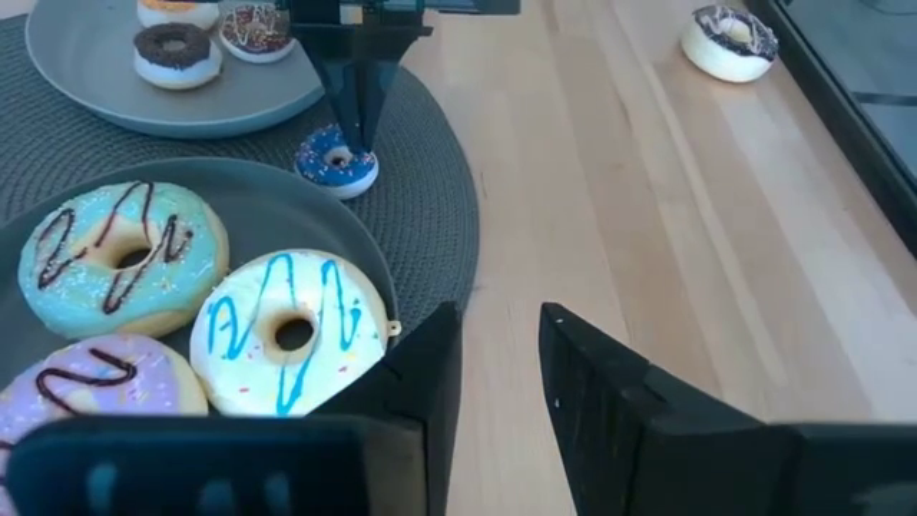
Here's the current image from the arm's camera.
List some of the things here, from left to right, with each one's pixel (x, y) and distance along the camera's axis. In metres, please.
- light blue donut: [62, 280], 0.193 m
- gray plate: [82, 48], 0.299 m
- purple donut: [122, 374], 0.169 m
- white chocolate donut: [175, 56], 0.286 m
- white chocolate donut: [241, 367], 0.185 m
- gray plate: [262, 208], 0.259 m
- gray round placemat: [421, 211], 0.282 m
- white chocolate donut: [727, 43], 0.392 m

